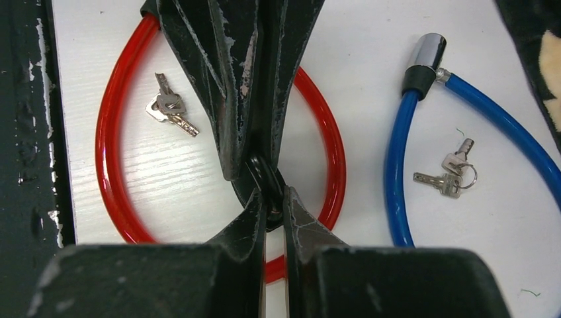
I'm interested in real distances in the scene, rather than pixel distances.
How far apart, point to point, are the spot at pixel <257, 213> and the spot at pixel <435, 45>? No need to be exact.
23cm

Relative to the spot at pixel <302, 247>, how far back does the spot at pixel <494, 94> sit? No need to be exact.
20cm

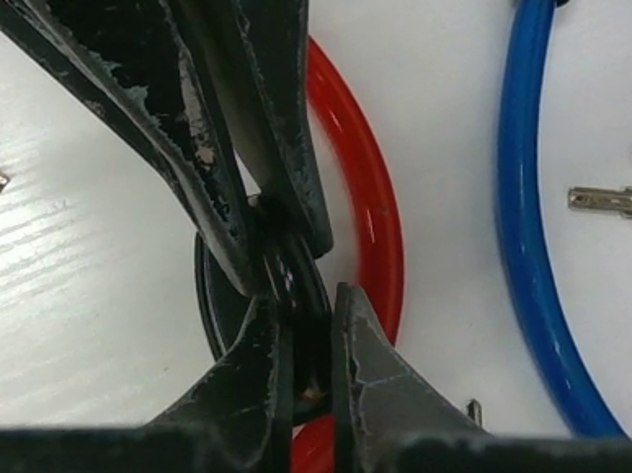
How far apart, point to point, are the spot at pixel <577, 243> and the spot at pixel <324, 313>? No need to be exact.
13cm

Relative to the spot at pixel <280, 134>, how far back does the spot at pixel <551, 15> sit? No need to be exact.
11cm

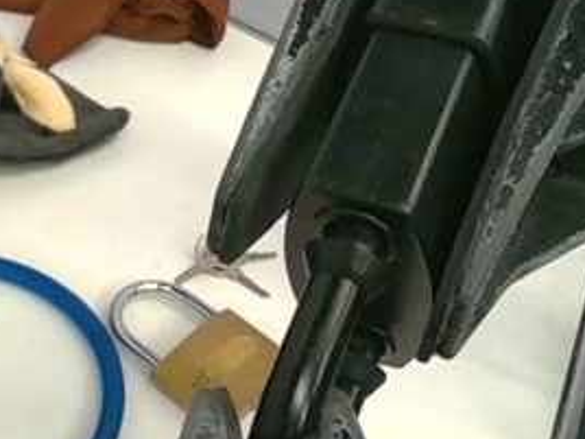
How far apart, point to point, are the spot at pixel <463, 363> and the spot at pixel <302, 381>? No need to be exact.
46cm

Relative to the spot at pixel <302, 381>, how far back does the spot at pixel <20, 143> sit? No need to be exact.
45cm

